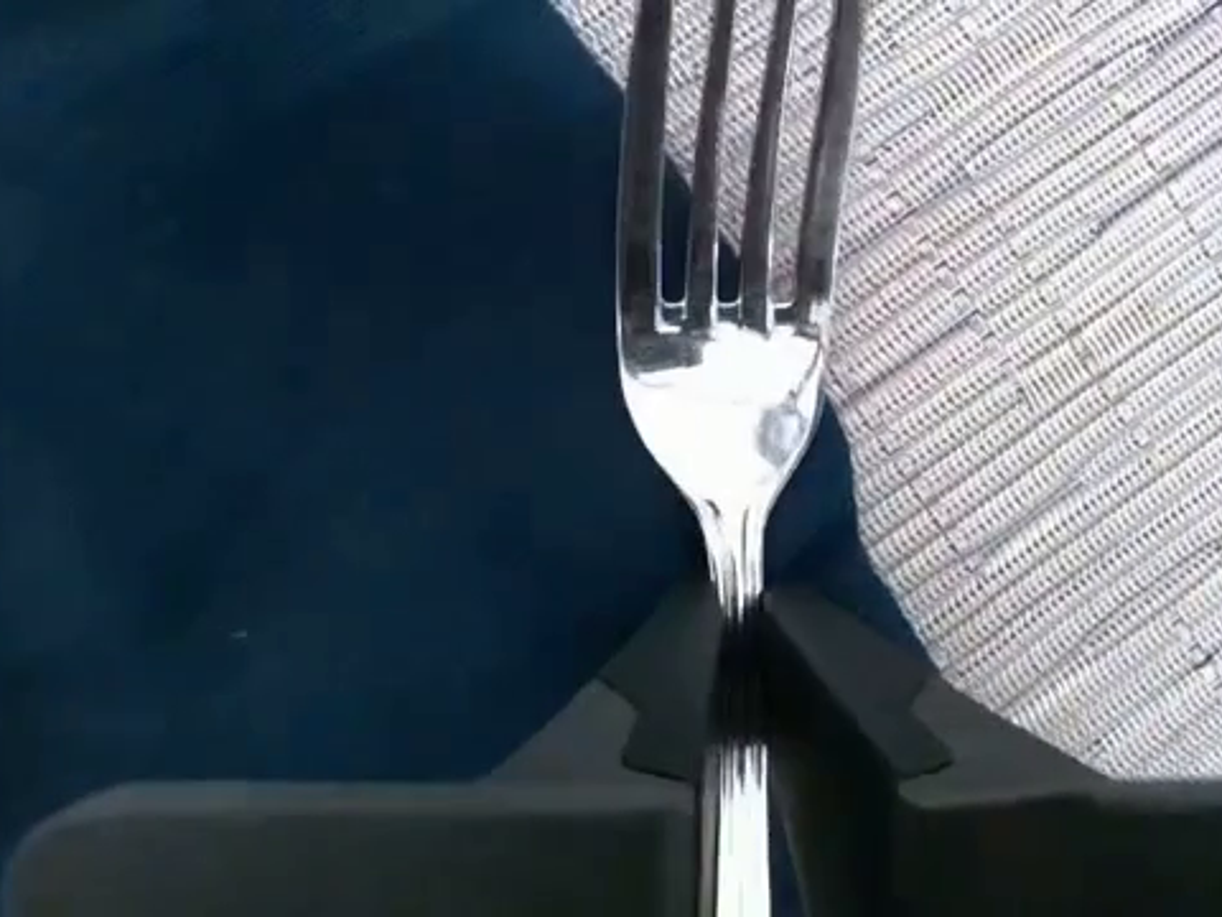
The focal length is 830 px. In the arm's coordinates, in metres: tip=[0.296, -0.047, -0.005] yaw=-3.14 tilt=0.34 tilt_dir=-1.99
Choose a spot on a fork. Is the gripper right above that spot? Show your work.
Fork: at (726, 383)
Where the gripper would land: (731, 605)
Offset right in the picture ≈ -0.002 m
Offset up in the picture ≈ 0.030 m
Picture right, in the arm's axes = (cos(yaw), sin(yaw)) = (cos(-3.14), sin(-3.14)) = (-1.000, -0.002)
Picture up, in the arm's axes = (-sin(yaw), cos(yaw)) = (0.002, -1.000)
Move = offset right × picture right + offset up × picture up = -0.002 × (-1.000, -0.002) + 0.030 × (0.002, -1.000) = (0.002, -0.030) m
Target = tip + move = (0.296, -0.047) + (0.002, -0.030) = (0.298, -0.077) m
Length of the move = √(0.002² + (-0.030)²) = 0.030 m
Lined up (within 0.02 m)? 0.030 ≥ 0.02, so no
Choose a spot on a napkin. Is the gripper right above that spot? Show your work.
Napkin: at (222, 383)
Where the gripper would land: (731, 605)
Offset right in the picture ≈ -0.066 m
Offset up in the picture ≈ 0.030 m
Picture right, in the arm's axes = (cos(yaw), sin(yaw)) = (cos(-3.14), sin(-3.14)) = (-1.000, -0.002)
Picture up, in the arm's axes = (-sin(yaw), cos(yaw)) = (0.002, -1.000)
Move = offset right × picture right + offset up × picture up = -0.066 × (-1.000, -0.002) + 0.030 × (0.002, -1.000) = (0.066, -0.030) m
Target = tip + move = (0.296, -0.047) + (0.066, -0.030) = (0.362, -0.077) m
Length of the move = √(0.066² + (-0.030)²) = 0.072 m
Lined up (within 0.02 m)? 0.072 ≥ 0.02, so no
